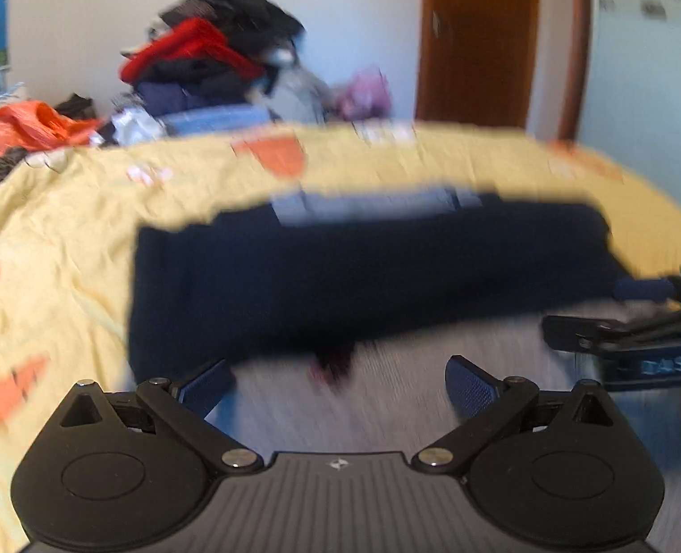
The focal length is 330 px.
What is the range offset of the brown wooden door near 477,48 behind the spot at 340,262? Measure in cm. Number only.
149.6
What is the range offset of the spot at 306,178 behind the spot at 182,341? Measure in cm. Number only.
18.1
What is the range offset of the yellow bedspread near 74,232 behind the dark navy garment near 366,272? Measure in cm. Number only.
5.6
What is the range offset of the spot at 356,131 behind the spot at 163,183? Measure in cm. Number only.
14.7
